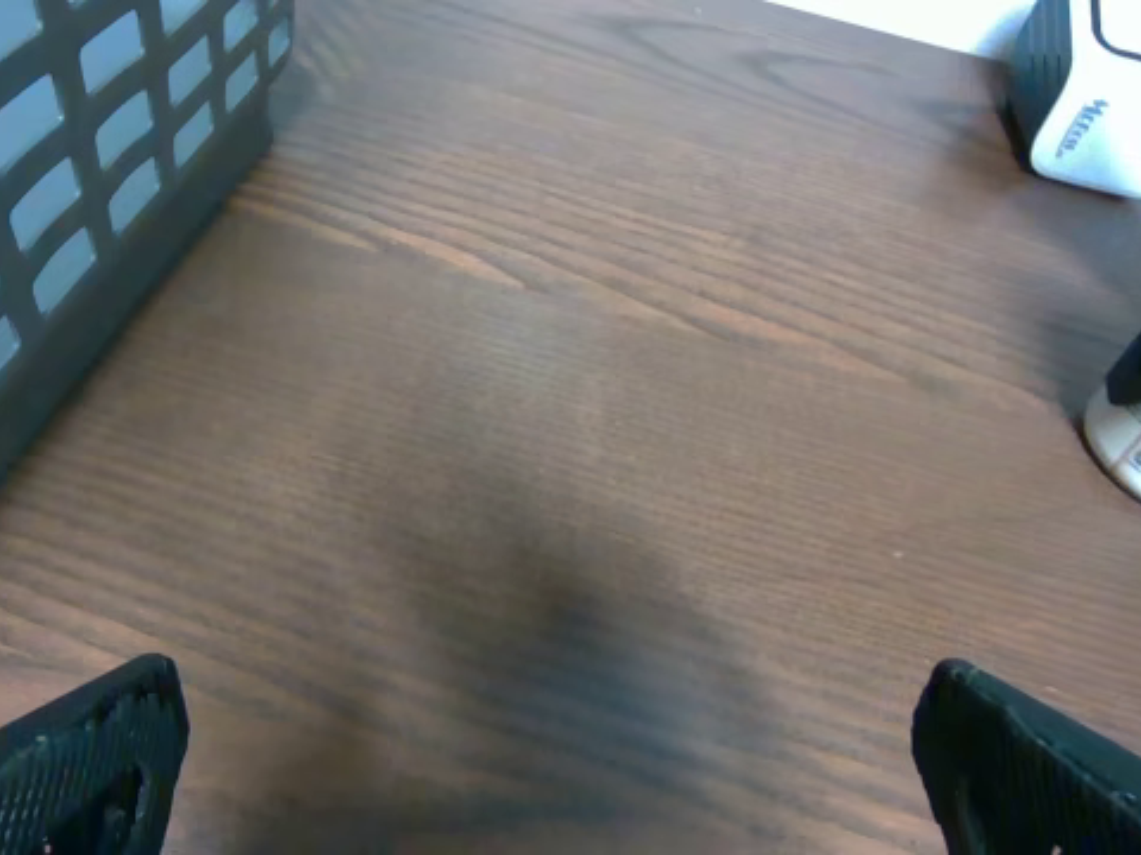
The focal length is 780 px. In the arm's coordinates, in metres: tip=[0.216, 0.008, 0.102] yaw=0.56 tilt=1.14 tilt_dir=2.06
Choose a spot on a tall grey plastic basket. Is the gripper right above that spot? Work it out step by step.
Tall grey plastic basket: at (24, 138)
Going straight down, the gripper lands: below the image
Offset right in the image ≈ -0.114 m
Offset up in the image ≈ 0.121 m
Image right, in the arm's axes = (cos(yaw), sin(yaw)) = (cos(0.56), sin(0.56)) = (0.847, 0.531)
Image up, in the arm's axes = (-sin(yaw), cos(yaw)) = (-0.531, 0.847)
Move = offset right · image right + offset up · image up = -0.114 · (0.847, 0.531) + 0.121 · (-0.531, 0.847) = (-0.161, 0.042) m
New position = tip + move = (0.216, 0.008) + (-0.161, 0.042) = (0.055, 0.050) m
Distance to move = √((-0.161)² + 0.042²) = 0.166 m
Lined up (within 0.02 m)? 0.166 ≥ 0.02, so no
